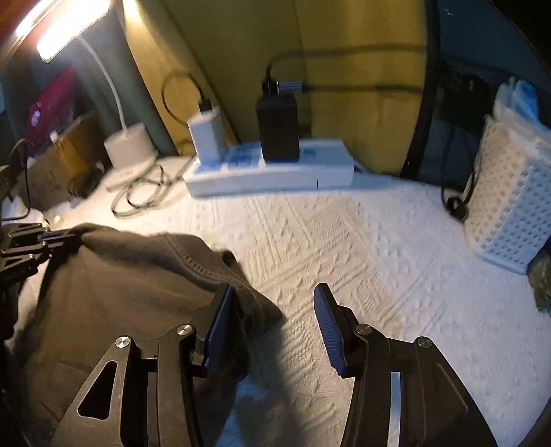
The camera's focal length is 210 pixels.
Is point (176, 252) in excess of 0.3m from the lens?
No.
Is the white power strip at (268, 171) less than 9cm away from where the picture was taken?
No.
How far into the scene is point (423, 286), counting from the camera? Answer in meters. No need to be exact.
Roughly 0.13m.
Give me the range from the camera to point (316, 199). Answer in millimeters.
Approximately 207mm.
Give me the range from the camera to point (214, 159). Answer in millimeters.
About 223mm.
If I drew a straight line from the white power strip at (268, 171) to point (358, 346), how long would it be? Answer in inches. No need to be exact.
7in or so.
